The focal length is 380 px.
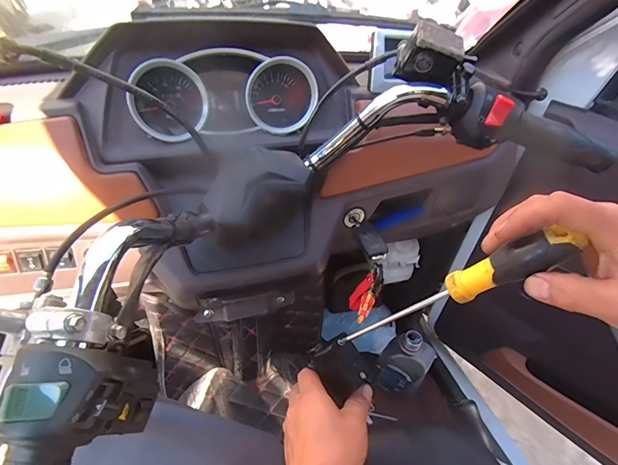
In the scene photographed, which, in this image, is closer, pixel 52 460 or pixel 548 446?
pixel 52 460

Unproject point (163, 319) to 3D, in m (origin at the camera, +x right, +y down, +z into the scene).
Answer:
(-0.241, 0.144, 0.636)

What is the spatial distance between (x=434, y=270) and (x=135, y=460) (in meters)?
0.793

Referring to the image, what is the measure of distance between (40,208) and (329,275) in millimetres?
707

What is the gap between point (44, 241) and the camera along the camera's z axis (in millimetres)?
440

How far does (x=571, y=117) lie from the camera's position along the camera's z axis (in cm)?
58.5

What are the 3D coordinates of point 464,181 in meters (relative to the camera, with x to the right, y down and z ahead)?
(0.245, -0.080, 0.604)

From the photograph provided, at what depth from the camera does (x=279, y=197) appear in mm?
439

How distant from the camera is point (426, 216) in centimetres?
61.4

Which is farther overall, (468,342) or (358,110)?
(468,342)

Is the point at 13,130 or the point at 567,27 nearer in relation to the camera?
the point at 13,130

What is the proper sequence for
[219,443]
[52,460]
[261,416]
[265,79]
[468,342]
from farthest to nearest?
[468,342] > [261,416] > [265,79] > [219,443] > [52,460]

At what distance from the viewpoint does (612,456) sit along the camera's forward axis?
0.720 metres

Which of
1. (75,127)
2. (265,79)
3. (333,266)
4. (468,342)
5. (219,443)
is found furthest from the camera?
(333,266)

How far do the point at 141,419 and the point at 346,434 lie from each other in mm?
195

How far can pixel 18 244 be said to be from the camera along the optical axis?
43.5cm

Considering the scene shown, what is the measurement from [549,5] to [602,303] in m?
0.479

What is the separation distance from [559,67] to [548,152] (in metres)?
0.240

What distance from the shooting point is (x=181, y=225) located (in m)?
0.387

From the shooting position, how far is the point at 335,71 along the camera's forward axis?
52.7 centimetres

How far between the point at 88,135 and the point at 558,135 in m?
0.537

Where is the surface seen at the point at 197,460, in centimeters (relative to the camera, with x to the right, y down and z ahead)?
(-10.9, 22.2, 37.3)

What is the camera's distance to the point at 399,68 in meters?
0.424
